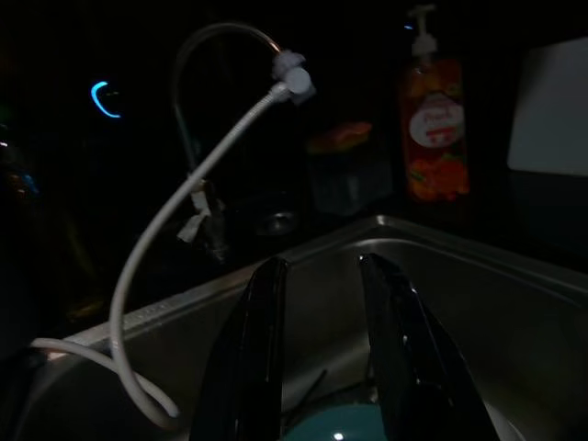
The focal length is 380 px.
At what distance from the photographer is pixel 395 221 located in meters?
0.592

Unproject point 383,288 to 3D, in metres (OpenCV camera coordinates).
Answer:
(0.021, 0.017, 0.088)

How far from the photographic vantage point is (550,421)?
0.403 meters

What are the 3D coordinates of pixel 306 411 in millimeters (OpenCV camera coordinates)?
(15, 281, 536)

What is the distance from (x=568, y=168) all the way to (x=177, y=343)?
62.1cm

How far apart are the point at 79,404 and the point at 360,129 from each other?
512 millimetres

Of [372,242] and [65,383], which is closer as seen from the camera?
[65,383]

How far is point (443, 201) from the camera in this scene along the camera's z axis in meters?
0.573

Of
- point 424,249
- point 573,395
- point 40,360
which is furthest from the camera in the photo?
point 424,249

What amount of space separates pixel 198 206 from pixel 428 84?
1.186 feet

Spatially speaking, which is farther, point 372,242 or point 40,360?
point 372,242

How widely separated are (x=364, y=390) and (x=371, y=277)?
503 mm

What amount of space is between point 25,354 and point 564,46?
838 millimetres

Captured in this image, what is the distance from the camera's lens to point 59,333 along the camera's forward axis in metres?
0.455

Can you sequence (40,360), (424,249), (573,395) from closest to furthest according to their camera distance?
(573,395), (40,360), (424,249)

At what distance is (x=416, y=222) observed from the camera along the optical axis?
55.7 cm

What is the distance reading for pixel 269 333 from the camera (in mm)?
74

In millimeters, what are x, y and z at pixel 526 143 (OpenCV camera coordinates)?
(379, -121, 607)

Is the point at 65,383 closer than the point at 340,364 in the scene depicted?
Yes

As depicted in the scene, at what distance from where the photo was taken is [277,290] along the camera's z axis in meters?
0.087

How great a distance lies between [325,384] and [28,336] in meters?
0.404

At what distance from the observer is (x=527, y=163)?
1.991 ft

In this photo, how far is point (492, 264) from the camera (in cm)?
43.9
